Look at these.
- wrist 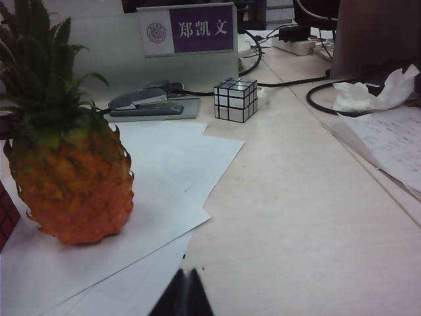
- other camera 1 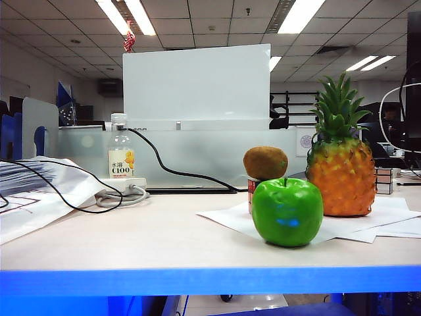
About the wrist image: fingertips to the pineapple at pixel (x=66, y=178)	0.188 meters
